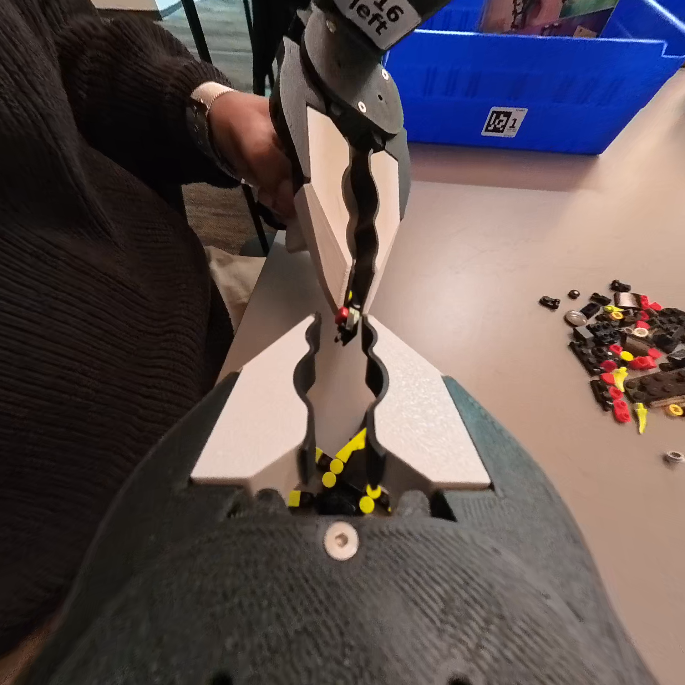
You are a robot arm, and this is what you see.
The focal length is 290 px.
**In this picture, how far from the camera is the spot at (576, 192)?**
32.2 centimetres.

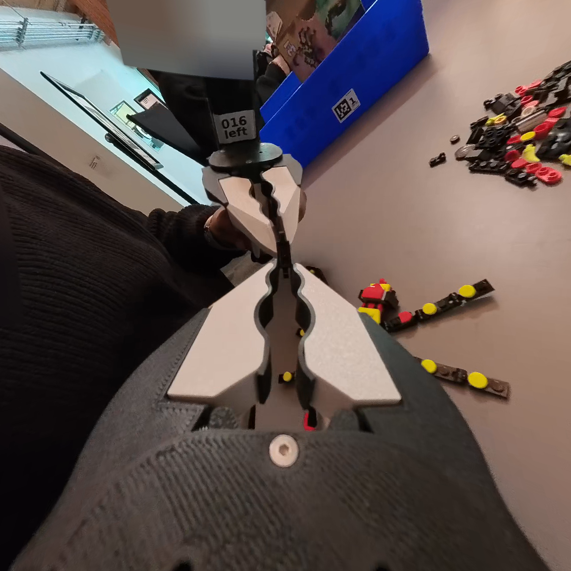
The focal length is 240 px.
**In this picture, how far from the camera is the spot at (319, 41)?**
42.2 centimetres.

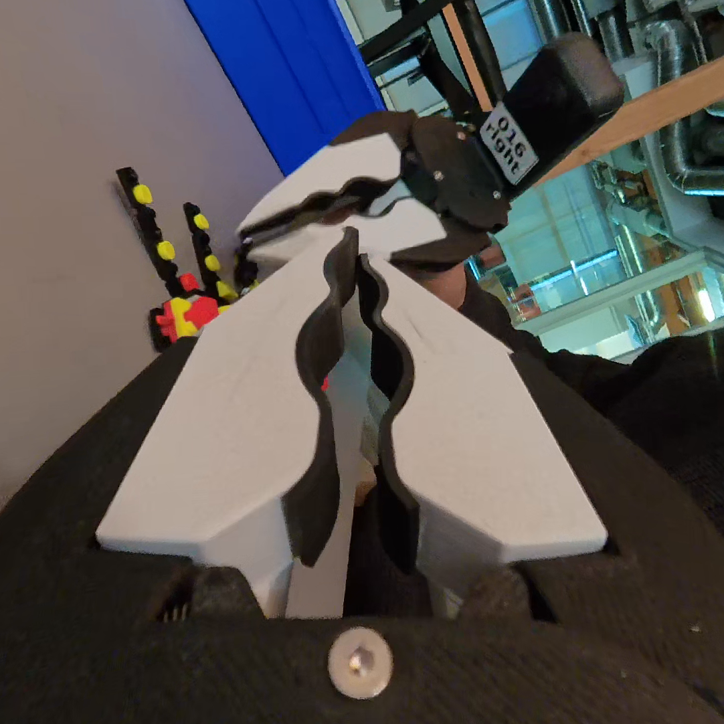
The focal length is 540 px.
**In this picture, how far from the camera is the spot at (413, 393)?**
8.7 centimetres.

